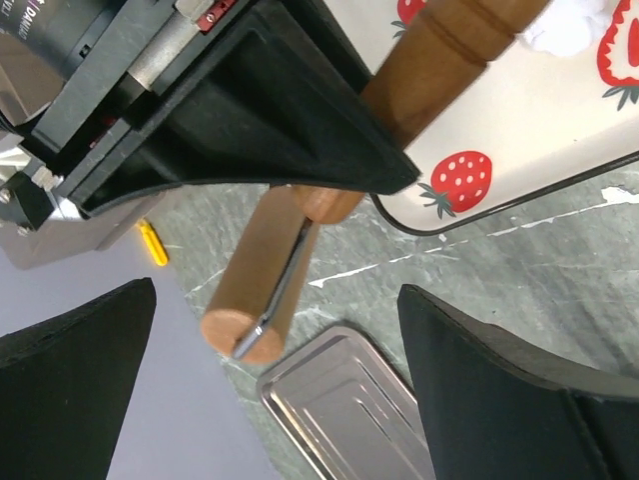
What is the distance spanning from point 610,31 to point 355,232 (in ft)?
0.81

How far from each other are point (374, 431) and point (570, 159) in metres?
0.38

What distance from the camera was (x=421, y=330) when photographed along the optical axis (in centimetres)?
12.6

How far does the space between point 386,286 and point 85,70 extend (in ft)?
1.18

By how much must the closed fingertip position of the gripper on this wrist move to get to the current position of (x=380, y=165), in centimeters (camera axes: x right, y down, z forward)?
(3.7, -4.4, 0.4)

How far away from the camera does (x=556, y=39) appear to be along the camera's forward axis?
261 millimetres

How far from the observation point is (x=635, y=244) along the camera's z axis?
0.30 meters

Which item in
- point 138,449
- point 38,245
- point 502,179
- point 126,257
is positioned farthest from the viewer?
point 126,257

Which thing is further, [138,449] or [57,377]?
[138,449]

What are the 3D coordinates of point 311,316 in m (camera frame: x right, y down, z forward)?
(-0.011, 0.092, 0.521)

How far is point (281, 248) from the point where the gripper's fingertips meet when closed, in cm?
6.0

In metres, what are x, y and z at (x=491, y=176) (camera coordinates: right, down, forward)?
(0.131, -0.048, 0.337)

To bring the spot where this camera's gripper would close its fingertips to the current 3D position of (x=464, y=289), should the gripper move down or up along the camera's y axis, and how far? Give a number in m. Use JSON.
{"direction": "down", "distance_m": 0.025}

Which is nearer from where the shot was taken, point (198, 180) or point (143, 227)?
point (198, 180)

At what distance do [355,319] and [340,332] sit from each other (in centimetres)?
2.4

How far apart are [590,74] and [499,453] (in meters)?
0.28

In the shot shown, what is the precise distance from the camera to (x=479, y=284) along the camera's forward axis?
0.38 meters

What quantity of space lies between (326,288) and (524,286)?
20.5 centimetres

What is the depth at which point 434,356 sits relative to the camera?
11.4 centimetres

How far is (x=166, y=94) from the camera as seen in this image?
13.0cm

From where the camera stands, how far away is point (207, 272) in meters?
0.62

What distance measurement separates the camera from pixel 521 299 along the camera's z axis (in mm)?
363

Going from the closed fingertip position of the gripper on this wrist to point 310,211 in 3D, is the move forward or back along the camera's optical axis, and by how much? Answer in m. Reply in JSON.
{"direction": "forward", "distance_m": 0.029}

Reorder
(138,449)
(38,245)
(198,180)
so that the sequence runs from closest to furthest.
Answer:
(198,180), (38,245), (138,449)

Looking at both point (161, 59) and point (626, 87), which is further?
point (626, 87)

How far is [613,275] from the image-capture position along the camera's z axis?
317mm

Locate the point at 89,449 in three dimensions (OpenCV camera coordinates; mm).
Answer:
(-57, 52, 102)
